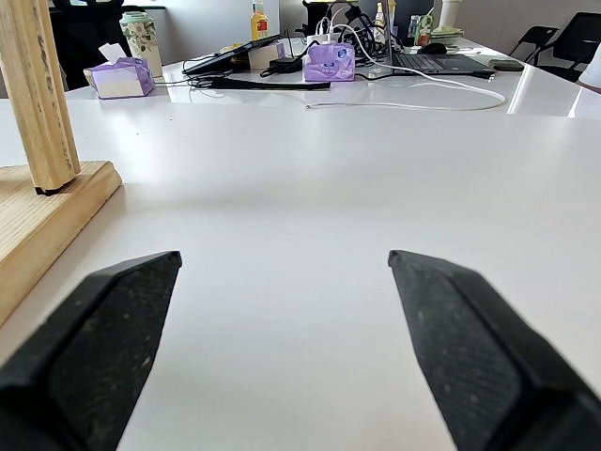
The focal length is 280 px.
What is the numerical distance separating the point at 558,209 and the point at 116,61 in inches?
30.11

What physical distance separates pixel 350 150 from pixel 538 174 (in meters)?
0.186

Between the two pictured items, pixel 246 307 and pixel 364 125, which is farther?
pixel 364 125

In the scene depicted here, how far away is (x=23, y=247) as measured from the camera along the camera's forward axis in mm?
177

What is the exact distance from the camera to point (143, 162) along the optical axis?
0.333 metres

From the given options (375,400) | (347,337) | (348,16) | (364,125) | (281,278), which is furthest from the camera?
(348,16)

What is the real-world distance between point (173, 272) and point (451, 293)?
0.269 feet

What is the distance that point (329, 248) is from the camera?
20.2 centimetres

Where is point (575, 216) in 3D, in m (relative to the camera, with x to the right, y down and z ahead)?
(0.221, -0.020, 0.221)

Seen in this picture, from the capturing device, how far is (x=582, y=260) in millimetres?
183

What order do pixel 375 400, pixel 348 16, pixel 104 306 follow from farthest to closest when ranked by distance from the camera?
1. pixel 348 16
2. pixel 375 400
3. pixel 104 306

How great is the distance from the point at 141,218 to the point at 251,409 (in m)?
0.185

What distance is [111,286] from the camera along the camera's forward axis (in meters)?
0.067

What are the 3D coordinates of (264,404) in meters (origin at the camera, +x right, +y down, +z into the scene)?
(-0.012, 0.069, 0.122)

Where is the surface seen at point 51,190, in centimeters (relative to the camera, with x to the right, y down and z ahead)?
(-18.9, -4.1, 22.4)

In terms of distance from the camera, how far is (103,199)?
258 mm

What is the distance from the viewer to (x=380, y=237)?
0.689 ft

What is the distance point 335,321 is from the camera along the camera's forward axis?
154 millimetres

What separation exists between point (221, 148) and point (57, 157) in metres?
0.174

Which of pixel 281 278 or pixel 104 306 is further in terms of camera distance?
pixel 281 278

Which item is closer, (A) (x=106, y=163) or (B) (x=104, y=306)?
(B) (x=104, y=306)

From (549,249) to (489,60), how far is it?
865 mm

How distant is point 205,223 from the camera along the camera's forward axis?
23.2 centimetres
